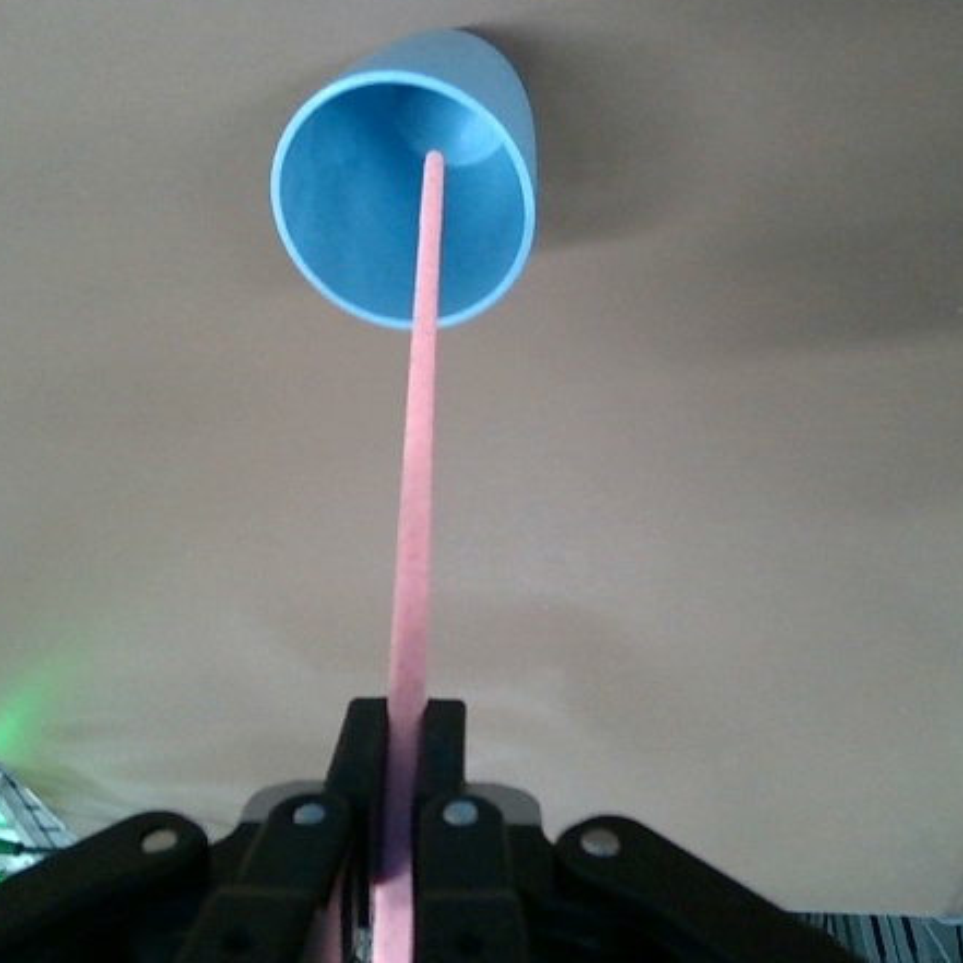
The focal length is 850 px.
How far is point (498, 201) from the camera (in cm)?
28.9
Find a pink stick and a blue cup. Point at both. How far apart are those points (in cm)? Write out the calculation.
Pink stick: pixel (413, 509), depth ≈ 17.2 cm
Blue cup: pixel (444, 90), depth ≈ 22.1 cm
Offset in the image plane ≈ 10.6 cm
Depth offset = 22.1 − 17.2 = 4.9 cm
Straight-line distance = √(offset in the image plane² + depth offset²) = √(10.6² + 4.9²) = 11.7 cm
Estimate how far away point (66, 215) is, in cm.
37.7
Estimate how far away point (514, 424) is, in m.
0.418
